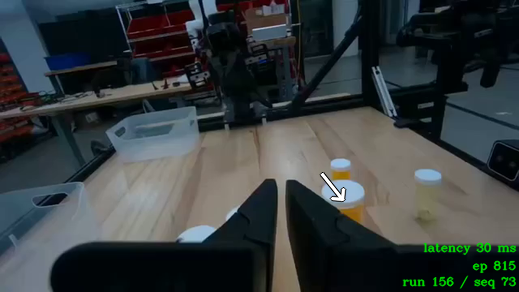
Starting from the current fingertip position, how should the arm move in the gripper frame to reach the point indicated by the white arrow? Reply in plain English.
3.0 inches right, 3.6 inches down and 5.8 inches forward to reach the point indicated by the white arrow.
